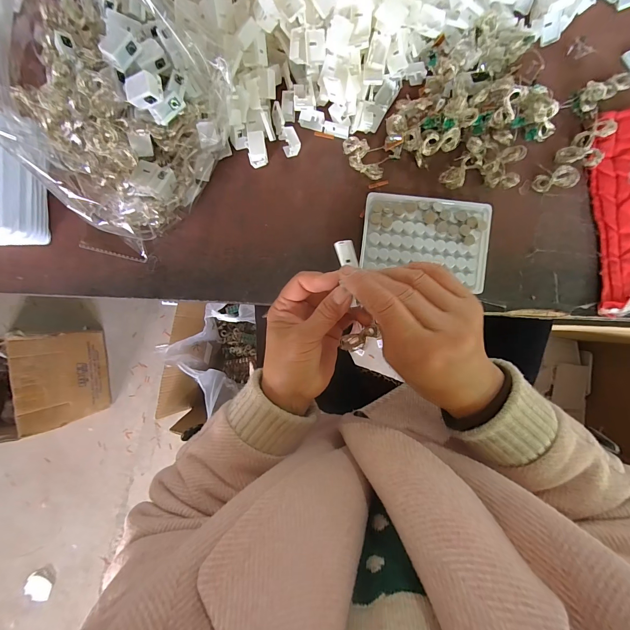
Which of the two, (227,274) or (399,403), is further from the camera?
(399,403)

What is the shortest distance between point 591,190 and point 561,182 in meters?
0.036

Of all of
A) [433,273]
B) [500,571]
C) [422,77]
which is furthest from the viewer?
[422,77]

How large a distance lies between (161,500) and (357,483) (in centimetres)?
19.6

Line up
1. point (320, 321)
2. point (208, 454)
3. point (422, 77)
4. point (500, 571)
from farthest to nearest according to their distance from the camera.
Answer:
point (422, 77) > point (208, 454) > point (320, 321) > point (500, 571)

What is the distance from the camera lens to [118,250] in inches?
13.60

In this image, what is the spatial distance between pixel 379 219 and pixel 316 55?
17.5 cm

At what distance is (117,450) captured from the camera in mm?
1070

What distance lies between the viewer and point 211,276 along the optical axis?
13.35 inches

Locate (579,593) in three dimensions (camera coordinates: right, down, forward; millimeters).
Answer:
(139, 147, 162)

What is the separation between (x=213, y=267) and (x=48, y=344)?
0.843 meters

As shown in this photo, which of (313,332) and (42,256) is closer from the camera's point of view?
(313,332)

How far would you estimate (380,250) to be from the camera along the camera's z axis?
1.078 ft

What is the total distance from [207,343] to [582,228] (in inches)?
32.62

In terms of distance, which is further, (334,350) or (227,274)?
(227,274)

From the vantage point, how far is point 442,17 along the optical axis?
300 millimetres

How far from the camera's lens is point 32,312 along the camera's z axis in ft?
3.622

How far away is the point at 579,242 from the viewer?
0.330m

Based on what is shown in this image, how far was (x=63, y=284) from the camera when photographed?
1.141 feet

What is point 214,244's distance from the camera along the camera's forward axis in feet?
1.121

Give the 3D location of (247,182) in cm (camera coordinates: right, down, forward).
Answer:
(-7.5, -14.7, 34.3)

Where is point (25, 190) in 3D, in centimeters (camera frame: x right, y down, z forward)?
(-30.6, -13.1, 32.6)

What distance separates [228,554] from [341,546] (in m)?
0.073
